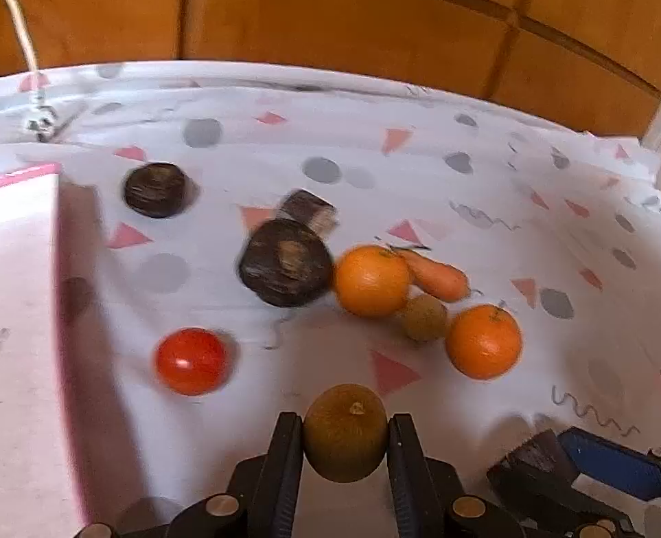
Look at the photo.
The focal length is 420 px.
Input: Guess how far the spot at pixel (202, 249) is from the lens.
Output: 237 millimetres
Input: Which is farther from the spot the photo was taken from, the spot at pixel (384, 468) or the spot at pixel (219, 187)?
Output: The spot at pixel (219, 187)
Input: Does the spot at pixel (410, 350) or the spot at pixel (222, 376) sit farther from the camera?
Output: The spot at pixel (410, 350)
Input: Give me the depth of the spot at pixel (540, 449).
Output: 141 millimetres
